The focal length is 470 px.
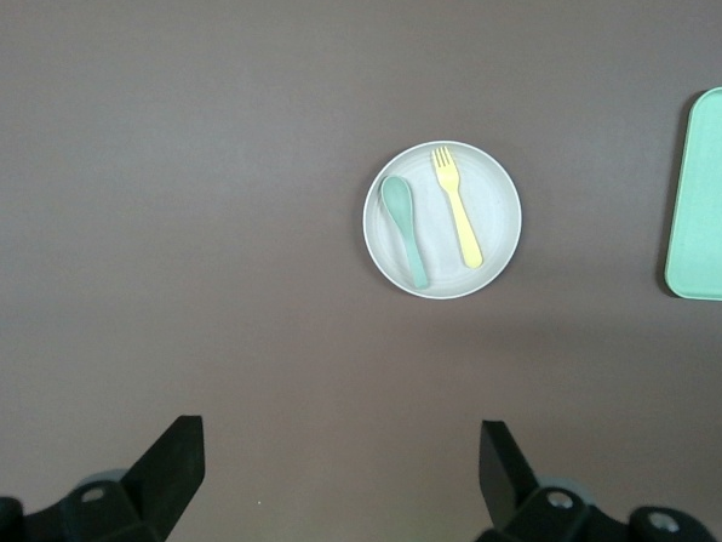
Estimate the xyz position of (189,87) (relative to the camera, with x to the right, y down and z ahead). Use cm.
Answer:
(-22.0, -23.5, 60.5)

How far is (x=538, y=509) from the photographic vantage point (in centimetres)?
10.2

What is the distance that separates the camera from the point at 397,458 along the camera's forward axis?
662 mm

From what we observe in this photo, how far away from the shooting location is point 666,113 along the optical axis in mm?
578

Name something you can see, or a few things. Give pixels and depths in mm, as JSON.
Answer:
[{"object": "plate", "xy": [436, 243], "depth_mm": 617}]

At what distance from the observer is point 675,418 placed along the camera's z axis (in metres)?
0.632

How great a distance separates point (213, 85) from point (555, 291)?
52.1 centimetres

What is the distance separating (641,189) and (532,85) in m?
0.195

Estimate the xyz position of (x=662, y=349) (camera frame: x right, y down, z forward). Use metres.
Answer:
(0.407, 0.107, 0.621)

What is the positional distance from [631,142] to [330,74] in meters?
0.394

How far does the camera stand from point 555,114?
0.586 metres

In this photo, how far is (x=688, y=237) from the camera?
1.939 feet

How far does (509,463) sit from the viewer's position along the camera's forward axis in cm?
12.1

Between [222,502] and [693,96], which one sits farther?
[222,502]

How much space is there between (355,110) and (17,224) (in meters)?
0.482

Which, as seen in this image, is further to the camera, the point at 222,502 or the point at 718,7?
the point at 222,502

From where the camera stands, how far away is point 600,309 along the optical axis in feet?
2.027
